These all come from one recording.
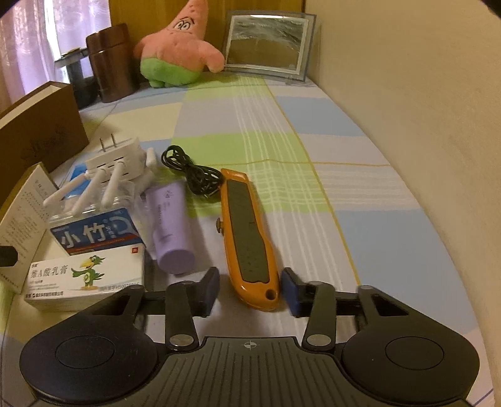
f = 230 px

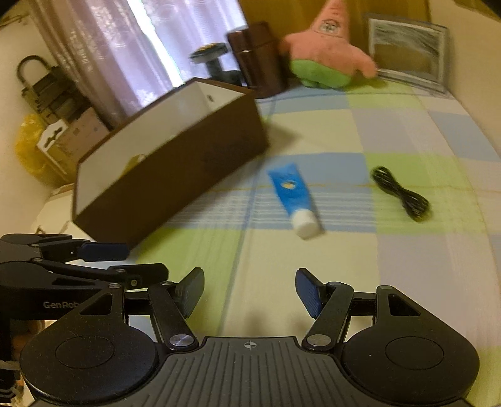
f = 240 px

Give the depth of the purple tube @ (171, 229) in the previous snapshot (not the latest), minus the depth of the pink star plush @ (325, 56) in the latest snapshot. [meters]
-0.225 m
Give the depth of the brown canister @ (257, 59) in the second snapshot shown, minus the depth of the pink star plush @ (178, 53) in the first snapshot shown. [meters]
0.072 m
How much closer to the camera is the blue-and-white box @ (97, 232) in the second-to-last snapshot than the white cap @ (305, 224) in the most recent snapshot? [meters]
0.108 m
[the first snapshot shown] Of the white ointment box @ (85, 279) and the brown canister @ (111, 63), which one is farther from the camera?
the brown canister
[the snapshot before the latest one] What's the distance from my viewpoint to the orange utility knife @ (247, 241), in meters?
0.172 m
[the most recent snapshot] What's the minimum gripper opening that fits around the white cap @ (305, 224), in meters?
0.030 m
